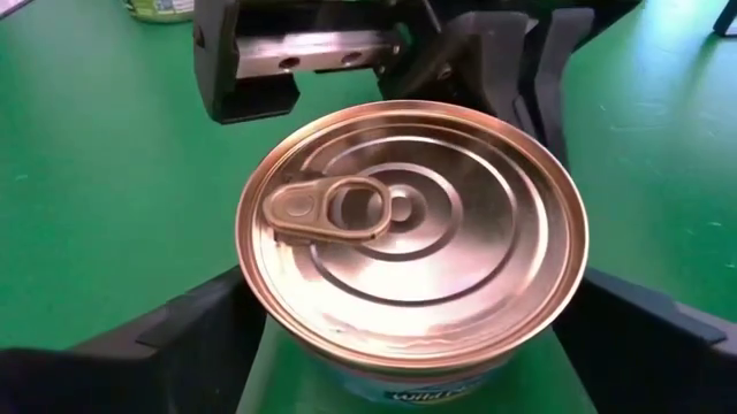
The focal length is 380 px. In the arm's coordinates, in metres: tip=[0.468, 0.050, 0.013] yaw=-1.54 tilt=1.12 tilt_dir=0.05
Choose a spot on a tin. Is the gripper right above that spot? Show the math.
Tin: pixel (411, 235)
Going straight down, the gripper lands at: (412, 271)
Offset right in the picture ~ -0.001 m
Offset up in the picture ~ -0.006 m, after correcting for the viewing angle (in raw pixels, the point is above the landing spot)
Picture right, in the arm's axes = (cos(yaw), sin(yaw)) = (cos(-1.54), sin(-1.54)) = (0.031, -1.000)
Picture up, in the arm's axes = (-sin(yaw), cos(yaw)) = (1.000, 0.031)
Move = offset right * picture right + offset up * picture up = -0.001 * (0.031, -1.000) + (-0.006) * (1.000, 0.031) = (-0.006, 0.001) m
Goal = tip + move = (0.468, 0.050) + (-0.006, 0.001) = (0.462, 0.051) m
Length of the move = sqrt((-0.006)**2 + 0.001**2) = 0.006 m
Lined up (within 0.02 m)? 0.006 < 0.02, so yes
